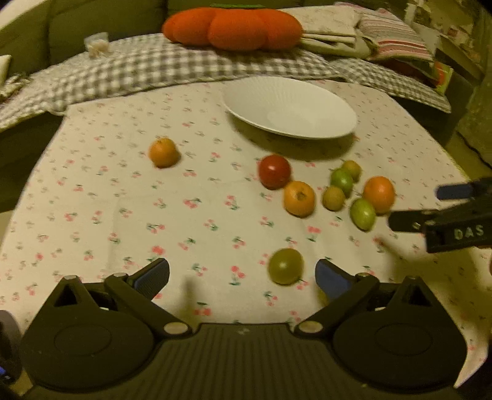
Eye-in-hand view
Prompt: Check whether the width of the red tomato is under 3 inches. Return a boolean.
Response: True

Prompt: How far apart are the white ribbed plate seen at (284,106) and the small orange seen at (299,196) in real space, point to point, in inches?
Response: 9 inches.

Prompt: Which is nearer to us in this shot, the small orange seen at (299,196) or the orange pumpkin cushion seen at (238,30)?
Response: The small orange.

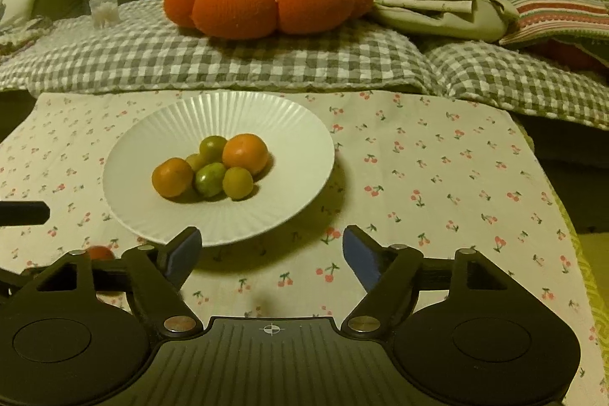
Prompt: Check whether the width of the yellowish fruit seen at (238,181) is under 0.5 inches. Return a boolean.
Response: False

Prompt: How far apart are the grey checked blanket seen at (144,52) and the white plate seen at (299,141) in real space, point to point, in inches?
Response: 13 inches.

Prompt: Which is nearer to us in this shot, the yellowish fruit seen at (238,181) or the grey checked blanket seen at (144,52)?
Response: The yellowish fruit.

